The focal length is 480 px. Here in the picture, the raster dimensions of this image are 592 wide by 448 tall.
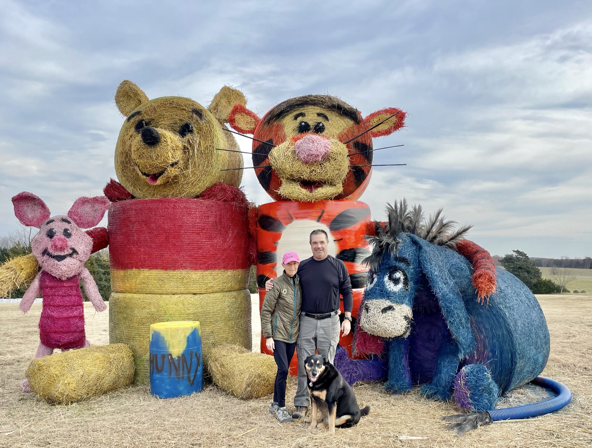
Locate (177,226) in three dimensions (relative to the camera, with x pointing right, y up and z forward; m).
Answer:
(-1.12, -0.02, 4.55)

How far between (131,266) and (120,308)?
42cm

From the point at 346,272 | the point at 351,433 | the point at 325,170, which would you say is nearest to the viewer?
the point at 351,433

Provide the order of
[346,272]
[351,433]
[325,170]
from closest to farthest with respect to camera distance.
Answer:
[351,433]
[346,272]
[325,170]

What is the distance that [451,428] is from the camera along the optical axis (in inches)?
127

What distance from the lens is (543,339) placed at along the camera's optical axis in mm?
4094

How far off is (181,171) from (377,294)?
87.1 inches

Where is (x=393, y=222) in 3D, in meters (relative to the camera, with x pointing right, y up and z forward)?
(0.83, 0.01, 4.11)

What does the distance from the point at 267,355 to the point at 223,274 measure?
0.92 m

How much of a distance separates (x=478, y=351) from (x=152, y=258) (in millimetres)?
2966

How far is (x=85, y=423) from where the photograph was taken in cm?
345

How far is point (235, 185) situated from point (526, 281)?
1460 centimetres

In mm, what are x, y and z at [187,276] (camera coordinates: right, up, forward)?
(-1017, -492, 4523)

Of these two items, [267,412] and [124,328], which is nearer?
[267,412]

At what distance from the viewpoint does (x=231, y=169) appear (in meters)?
5.06

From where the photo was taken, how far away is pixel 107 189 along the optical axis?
5.30 metres

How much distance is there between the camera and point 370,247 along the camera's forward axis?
179 inches

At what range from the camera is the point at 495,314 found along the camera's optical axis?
12.4ft

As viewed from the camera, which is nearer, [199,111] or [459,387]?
[459,387]

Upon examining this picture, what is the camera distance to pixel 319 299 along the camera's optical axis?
138 inches

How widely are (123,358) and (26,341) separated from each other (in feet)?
12.6

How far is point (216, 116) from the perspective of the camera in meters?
5.33
